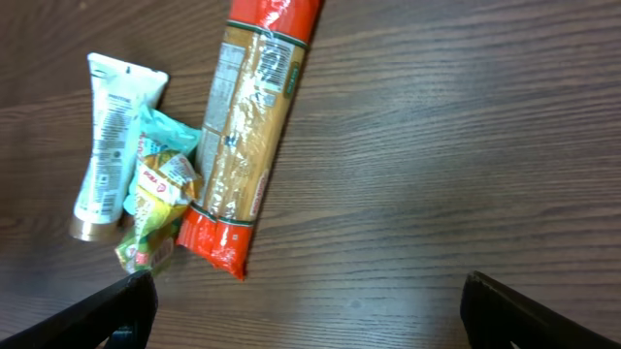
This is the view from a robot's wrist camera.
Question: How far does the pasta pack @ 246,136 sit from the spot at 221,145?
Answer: 1.1 inches.

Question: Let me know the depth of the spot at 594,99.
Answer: 9.2 inches.

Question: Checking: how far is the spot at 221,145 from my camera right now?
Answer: 11.8 inches.

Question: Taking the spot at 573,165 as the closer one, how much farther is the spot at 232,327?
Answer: 4.6 inches.

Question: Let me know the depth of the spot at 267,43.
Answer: 10.9 inches.

